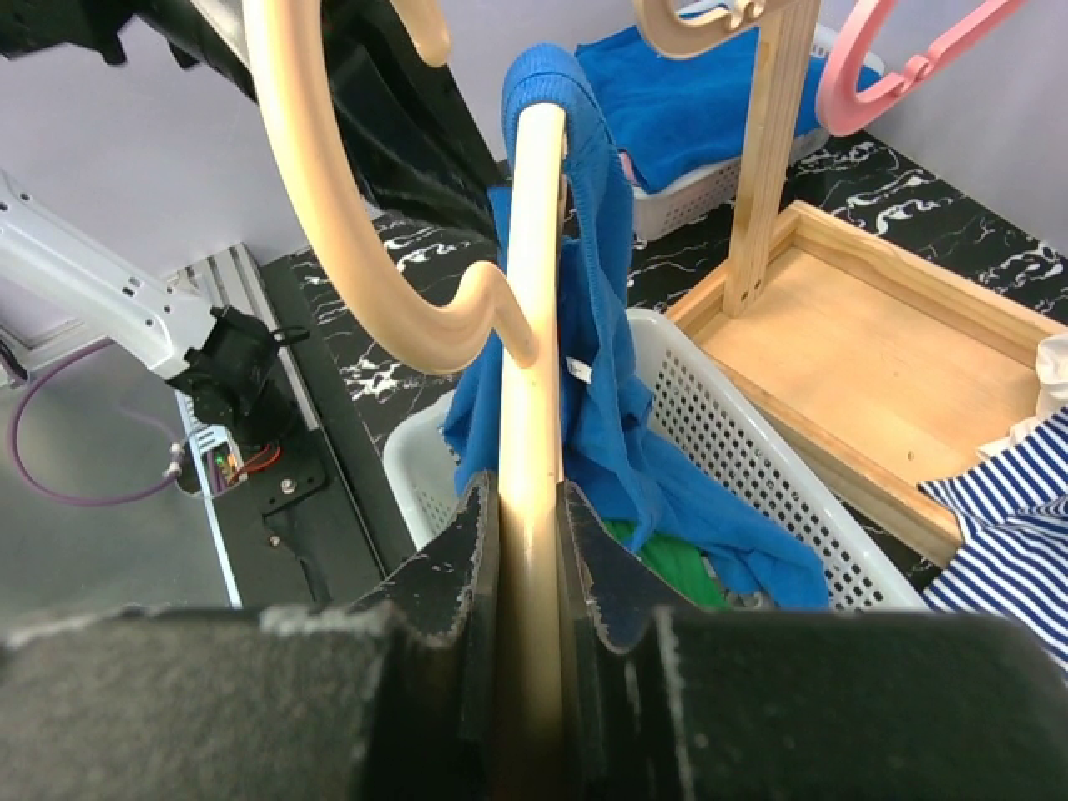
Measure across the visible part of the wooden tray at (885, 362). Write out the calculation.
Real span: about 28.8 cm
Edge pixels: (706, 279), (992, 440)
Span in the image = sqrt((992 - 706)^2 + (440 - 279)^2) = 328 px
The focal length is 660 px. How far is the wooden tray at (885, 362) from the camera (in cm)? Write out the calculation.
Distance = focal length * real span / span in the image = 660 * 28.8 / 328 = 58.0 cm
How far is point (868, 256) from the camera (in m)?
0.649
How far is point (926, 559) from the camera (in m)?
0.518
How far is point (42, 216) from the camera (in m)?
0.464
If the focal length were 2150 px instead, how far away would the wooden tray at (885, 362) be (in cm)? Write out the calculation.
Distance = focal length * real span / span in the image = 2150 * 28.8 / 328 = 188.8 cm
